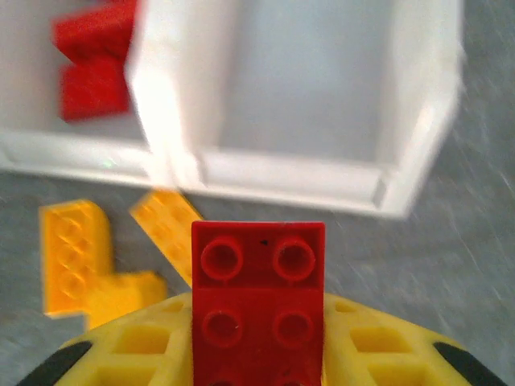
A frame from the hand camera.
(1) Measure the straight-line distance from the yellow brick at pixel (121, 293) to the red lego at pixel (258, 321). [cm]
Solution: I'd say 12 cm.
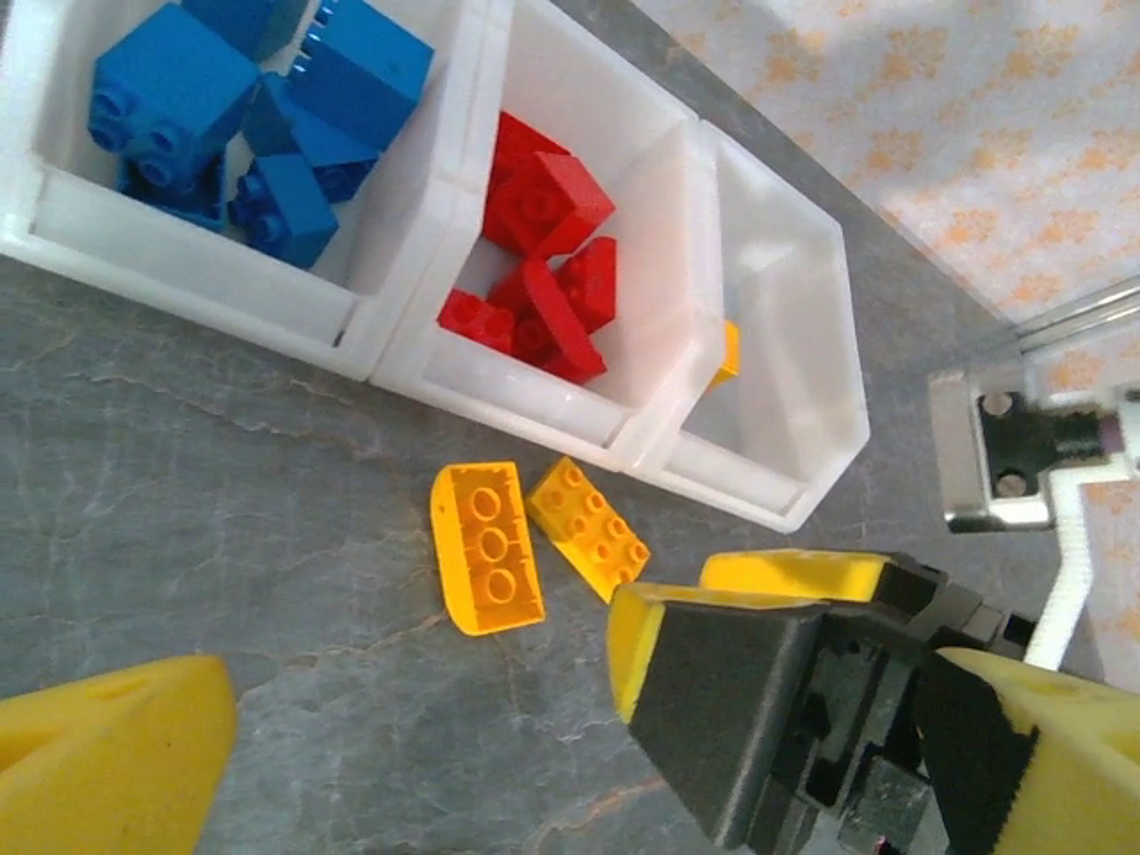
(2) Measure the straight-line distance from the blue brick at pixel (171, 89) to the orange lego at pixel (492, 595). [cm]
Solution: I'd say 20 cm.
